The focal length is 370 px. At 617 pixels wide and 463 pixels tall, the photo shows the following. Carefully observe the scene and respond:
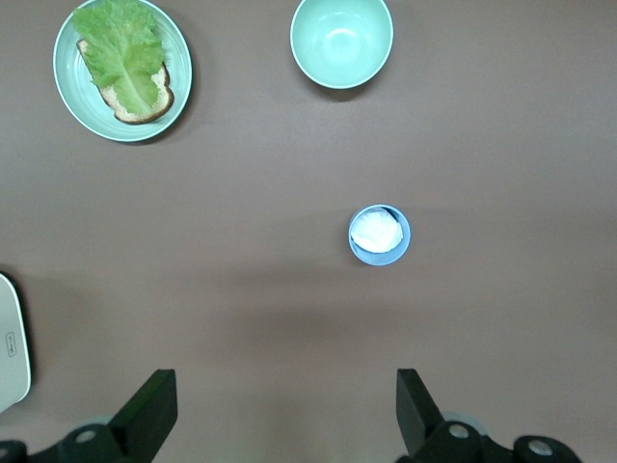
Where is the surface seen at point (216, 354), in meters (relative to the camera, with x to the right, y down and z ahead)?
(-0.159, 0.199, 0.623)

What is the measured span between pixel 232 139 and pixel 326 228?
0.647 feet

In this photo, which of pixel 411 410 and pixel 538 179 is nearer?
pixel 411 410

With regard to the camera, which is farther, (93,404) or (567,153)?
(93,404)

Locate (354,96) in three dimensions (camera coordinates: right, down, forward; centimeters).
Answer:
(6.3, -20.5, 55.2)

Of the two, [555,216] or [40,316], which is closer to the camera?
[555,216]

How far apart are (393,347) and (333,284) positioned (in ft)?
0.48

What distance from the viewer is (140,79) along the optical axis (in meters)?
0.53

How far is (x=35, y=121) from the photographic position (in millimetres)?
575

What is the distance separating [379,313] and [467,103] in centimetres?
34.7

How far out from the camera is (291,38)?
1.647 feet

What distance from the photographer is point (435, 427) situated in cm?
11.1

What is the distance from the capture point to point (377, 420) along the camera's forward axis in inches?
24.89

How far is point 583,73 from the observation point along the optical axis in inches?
21.14

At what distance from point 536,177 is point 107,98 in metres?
0.65

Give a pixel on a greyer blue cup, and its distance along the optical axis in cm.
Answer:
(381, 234), 56.7 cm

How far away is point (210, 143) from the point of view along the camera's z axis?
57.0 centimetres

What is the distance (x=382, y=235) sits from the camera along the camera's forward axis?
0.57m
